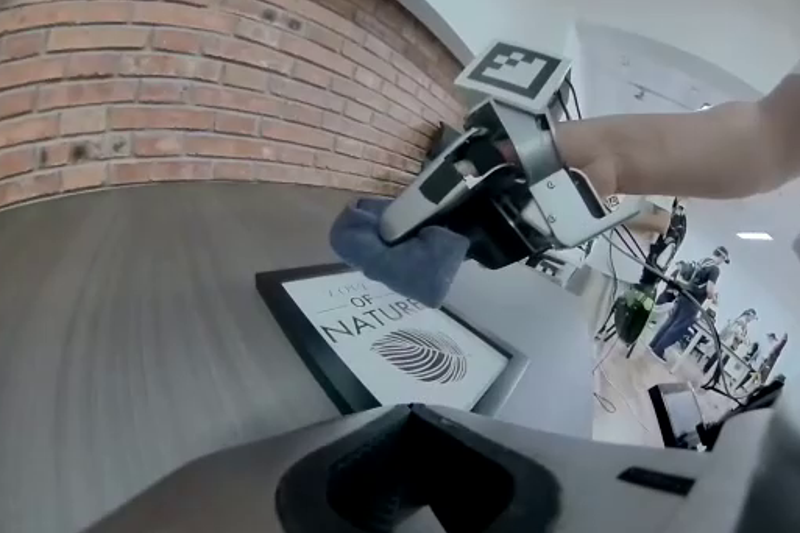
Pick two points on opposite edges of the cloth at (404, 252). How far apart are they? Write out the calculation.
Actual span ≈ 10.4 cm
Edges: (335, 220), (454, 276)
Span in pixels = √((454 − 335)² + (276 − 220)²) = 132 px
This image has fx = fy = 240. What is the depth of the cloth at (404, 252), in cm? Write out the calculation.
Depth = focal length × actual span ÷ span in pixels = 240 × 10.4 ÷ 132 = 18.9 cm
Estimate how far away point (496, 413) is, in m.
0.14
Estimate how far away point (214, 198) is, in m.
0.35
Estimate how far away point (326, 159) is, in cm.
66.6
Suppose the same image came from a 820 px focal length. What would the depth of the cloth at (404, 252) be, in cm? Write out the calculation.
Depth = focal length × actual span ÷ span in pixels = 820 × 10.4 ÷ 132 = 64.6 cm
